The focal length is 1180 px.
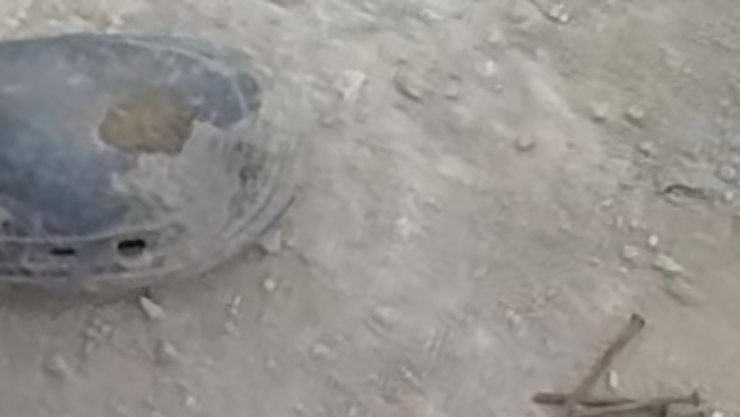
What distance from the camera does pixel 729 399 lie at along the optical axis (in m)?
0.404

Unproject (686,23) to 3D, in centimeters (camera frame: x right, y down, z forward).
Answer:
(13.5, -8.0, 49.8)

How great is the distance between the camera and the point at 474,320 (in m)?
0.436

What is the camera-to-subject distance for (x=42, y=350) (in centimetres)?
46.1

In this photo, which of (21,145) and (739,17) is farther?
(739,17)

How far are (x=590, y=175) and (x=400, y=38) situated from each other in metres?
0.106

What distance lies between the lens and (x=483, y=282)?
1.455 feet

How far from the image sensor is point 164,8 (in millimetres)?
538

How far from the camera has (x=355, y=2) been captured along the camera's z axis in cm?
52.5

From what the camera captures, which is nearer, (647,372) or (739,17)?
(647,372)

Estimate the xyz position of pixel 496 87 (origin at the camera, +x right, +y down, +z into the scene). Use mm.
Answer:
(53, -50, 491)

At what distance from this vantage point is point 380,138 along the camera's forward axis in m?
0.485

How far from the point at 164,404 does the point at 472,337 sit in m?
0.115

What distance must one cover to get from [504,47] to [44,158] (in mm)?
191

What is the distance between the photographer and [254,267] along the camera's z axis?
0.463 m

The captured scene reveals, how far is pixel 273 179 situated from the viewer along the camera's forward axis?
17.37 inches

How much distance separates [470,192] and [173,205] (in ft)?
0.374

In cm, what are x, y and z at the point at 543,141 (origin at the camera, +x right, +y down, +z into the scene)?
(7.0, -2.7, 47.4)

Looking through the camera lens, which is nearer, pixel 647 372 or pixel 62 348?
pixel 647 372

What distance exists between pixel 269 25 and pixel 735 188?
0.700ft
